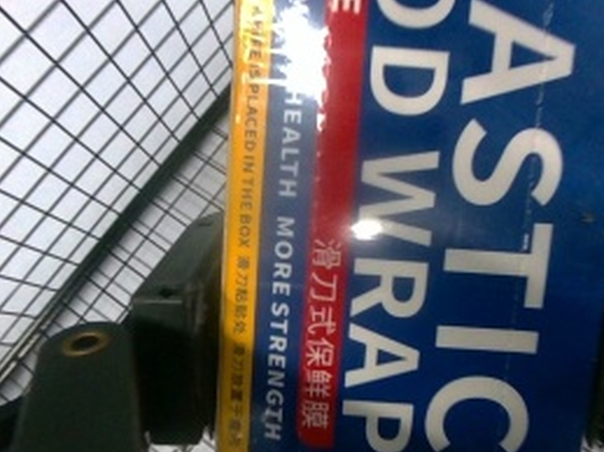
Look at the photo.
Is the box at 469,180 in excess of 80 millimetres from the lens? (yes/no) no
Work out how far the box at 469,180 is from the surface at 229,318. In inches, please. 1.3
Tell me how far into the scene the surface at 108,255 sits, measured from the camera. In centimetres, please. 20.5
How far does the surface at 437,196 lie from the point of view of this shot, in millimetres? 59
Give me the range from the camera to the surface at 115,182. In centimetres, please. 21.1
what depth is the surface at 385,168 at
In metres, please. 0.059
